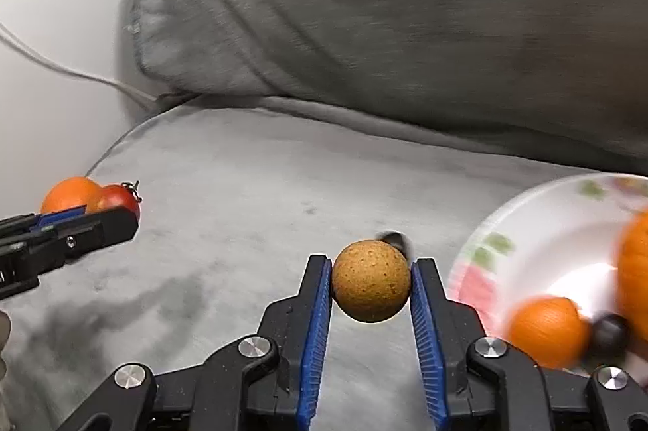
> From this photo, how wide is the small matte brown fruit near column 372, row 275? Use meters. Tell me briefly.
Looks like 0.022 m.
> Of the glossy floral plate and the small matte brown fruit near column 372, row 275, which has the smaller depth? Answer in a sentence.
The small matte brown fruit is closer to the camera.
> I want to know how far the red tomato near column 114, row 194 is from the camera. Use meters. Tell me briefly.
About 0.190 m from the camera.
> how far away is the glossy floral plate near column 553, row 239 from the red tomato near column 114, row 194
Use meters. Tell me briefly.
About 0.239 m.
